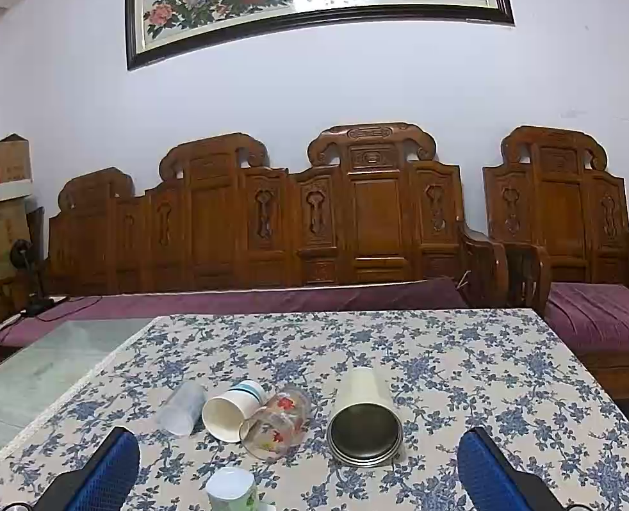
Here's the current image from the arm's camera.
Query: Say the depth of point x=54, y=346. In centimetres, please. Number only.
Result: 89.1
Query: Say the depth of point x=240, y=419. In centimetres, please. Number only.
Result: 47.7
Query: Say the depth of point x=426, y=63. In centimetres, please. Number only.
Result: 150.0
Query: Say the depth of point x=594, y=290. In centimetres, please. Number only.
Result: 124.0
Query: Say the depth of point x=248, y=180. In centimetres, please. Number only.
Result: 168.5
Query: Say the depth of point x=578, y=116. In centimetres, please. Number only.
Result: 139.2
